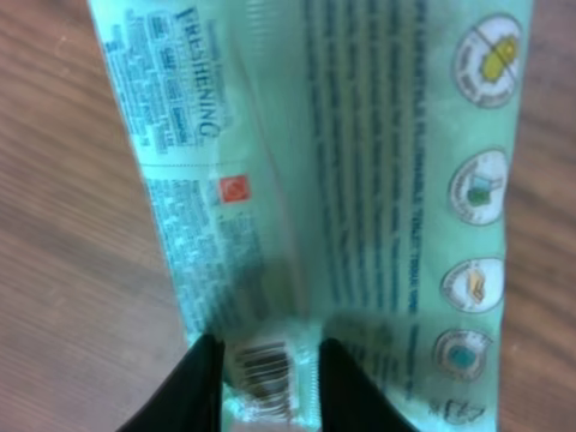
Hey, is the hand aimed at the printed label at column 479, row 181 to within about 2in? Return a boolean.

false

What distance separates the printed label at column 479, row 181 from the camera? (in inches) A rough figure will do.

4in

